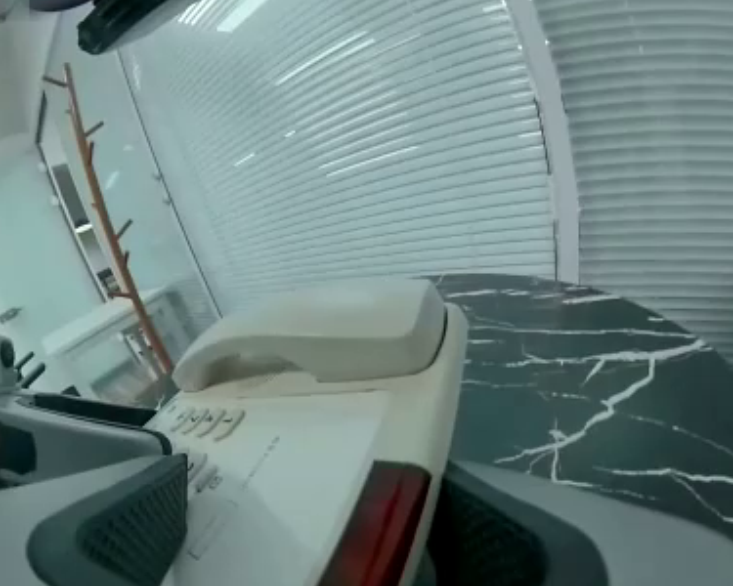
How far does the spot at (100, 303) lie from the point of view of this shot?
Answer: 2029 mm
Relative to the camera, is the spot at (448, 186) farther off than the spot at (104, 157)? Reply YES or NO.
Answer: NO
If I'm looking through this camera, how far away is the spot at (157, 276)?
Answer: 1193 mm
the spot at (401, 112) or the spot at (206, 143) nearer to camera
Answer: the spot at (401, 112)
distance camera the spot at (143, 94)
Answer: 740 mm
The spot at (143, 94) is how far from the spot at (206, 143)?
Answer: 377 mm
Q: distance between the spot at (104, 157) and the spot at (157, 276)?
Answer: 640 mm
